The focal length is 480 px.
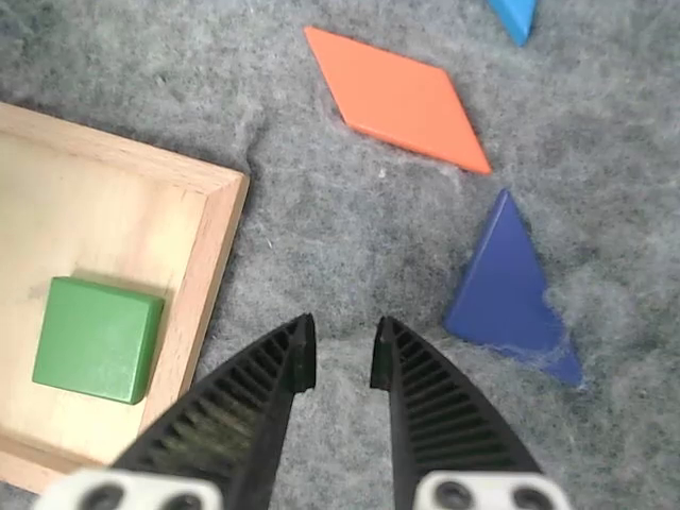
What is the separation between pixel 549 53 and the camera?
153mm

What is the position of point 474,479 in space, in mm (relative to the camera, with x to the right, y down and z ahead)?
(21, 35, 74)

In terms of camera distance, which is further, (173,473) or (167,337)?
(167,337)

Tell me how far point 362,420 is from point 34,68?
16.9cm

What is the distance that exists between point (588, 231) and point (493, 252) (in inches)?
1.22

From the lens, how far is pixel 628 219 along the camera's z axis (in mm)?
150

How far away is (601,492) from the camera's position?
0.15m

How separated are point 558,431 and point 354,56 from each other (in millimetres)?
135

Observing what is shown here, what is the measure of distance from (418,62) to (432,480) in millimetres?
122

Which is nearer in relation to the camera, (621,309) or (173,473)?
(173,473)

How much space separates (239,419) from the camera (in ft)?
0.30

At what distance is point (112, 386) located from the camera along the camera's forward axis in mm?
156

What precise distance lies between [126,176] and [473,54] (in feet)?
0.40

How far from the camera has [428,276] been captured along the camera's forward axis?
0.16 m

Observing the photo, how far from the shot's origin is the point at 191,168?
0.16 meters

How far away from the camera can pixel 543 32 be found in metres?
0.15

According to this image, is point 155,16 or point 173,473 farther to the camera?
point 155,16

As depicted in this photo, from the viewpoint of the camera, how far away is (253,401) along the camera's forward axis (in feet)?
0.31

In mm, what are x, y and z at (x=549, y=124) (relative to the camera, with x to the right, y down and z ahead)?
(68, -40, 153)

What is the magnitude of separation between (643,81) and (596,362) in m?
0.09

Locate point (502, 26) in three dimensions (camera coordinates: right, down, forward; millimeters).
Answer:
(53, -72, 155)
